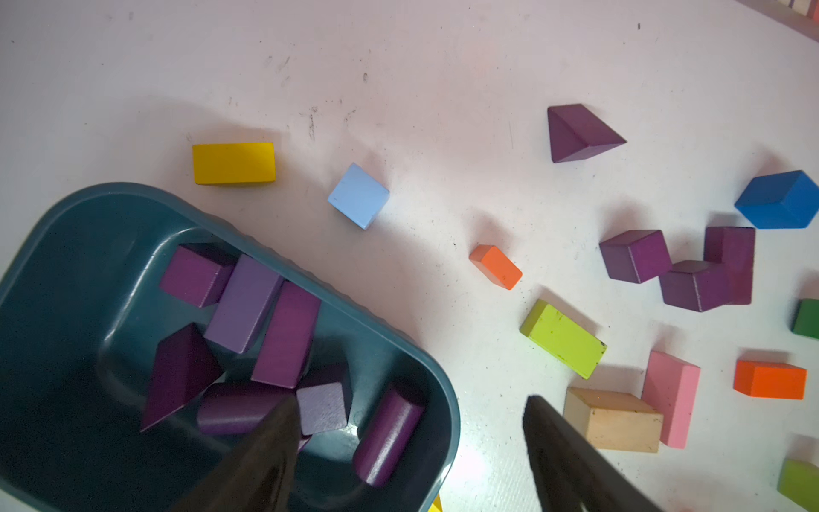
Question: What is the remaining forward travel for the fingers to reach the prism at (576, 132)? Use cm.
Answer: I'd say 15.2 cm.

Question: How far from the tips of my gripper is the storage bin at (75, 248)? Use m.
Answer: About 0.196 m.

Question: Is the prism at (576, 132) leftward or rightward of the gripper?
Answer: From what I can see, right.

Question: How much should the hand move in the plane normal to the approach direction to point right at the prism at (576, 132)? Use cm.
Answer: It's 11.6 cm to the right and 6.6 cm up in the gripper's frame.

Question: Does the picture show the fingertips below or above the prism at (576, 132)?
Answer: The fingertips appear below the prism at (576, 132) in the picture.

